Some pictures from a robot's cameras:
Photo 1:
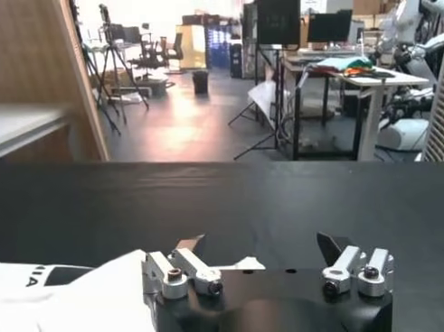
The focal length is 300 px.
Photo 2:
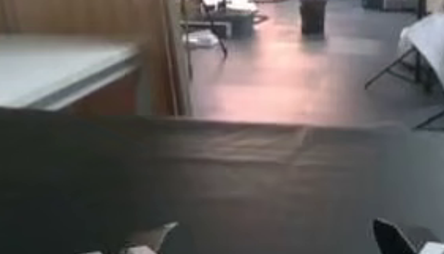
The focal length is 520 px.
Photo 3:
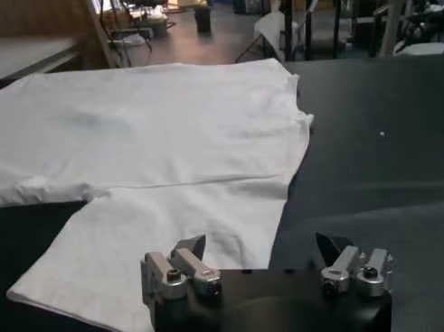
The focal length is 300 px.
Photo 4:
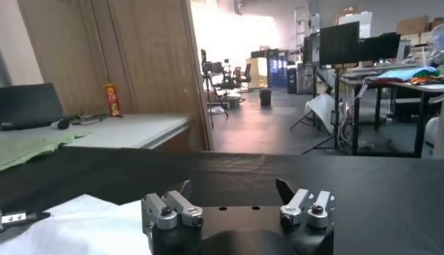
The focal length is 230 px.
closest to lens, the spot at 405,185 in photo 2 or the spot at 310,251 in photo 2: The spot at 310,251 in photo 2.
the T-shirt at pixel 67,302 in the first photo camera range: 0.31 meters.
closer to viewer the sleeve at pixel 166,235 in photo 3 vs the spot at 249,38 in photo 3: The sleeve at pixel 166,235 in photo 3.
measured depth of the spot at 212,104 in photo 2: 3.30 meters.
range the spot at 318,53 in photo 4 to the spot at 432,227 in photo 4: 2.76 meters.
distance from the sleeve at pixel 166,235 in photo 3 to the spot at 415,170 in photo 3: 0.26 meters.
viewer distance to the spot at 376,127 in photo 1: 1.53 meters.
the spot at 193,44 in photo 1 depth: 6.11 meters.
